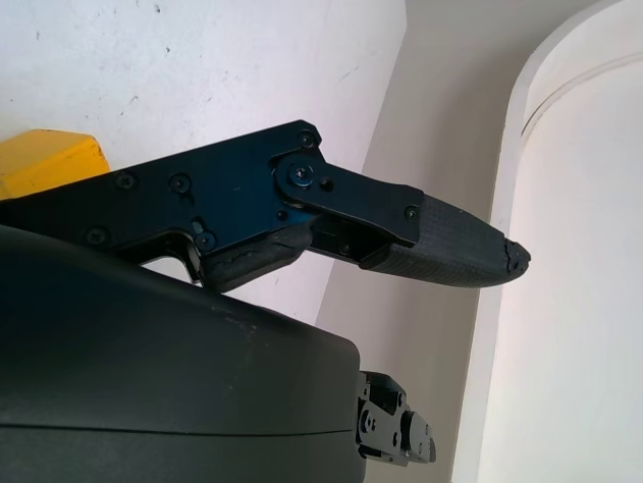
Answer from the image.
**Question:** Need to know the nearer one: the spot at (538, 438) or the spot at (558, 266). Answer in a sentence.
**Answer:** Looking at the spot at (538, 438) and the spot at (558, 266), what sits nearer the lens is the spot at (538, 438).

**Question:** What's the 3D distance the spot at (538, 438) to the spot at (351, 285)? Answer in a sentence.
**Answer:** As the crow flies, the spot at (538, 438) to the spot at (351, 285) is 43.0 centimeters.

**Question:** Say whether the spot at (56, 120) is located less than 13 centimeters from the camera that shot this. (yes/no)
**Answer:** No.

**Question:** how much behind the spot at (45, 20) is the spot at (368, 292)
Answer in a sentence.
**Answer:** The front-to-back separation from the spot at (45, 20) back to the spot at (368, 292) is 63.6 centimeters.

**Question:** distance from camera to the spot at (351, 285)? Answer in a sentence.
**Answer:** In this image, the depth of the spot at (351, 285) is roughly 85.9 centimeters.

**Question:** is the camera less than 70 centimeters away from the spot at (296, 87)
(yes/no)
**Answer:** Yes.

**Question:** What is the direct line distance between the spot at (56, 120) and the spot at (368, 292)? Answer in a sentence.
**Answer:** Measured point to point, the spot at (56, 120) and the spot at (368, 292) are 69.2 centimeters apart.

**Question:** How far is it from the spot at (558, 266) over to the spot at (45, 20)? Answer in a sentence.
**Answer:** The vector from the spot at (558, 266) to the spot at (45, 20) has a length of 82.5 centimeters.

